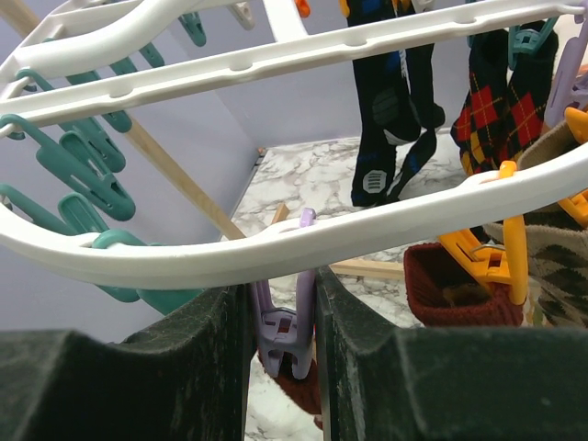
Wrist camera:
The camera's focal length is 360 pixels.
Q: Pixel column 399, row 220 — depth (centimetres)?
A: Its depth is about 9.4 cm.
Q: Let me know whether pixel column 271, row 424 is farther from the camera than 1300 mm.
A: No.
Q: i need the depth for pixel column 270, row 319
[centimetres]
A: I'd say 13.2 cm.
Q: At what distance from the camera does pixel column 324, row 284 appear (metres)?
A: Approximately 0.112 m.
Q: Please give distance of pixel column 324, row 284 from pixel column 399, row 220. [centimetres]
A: My estimate is 3.2 cm.
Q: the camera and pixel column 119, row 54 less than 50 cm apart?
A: Yes.
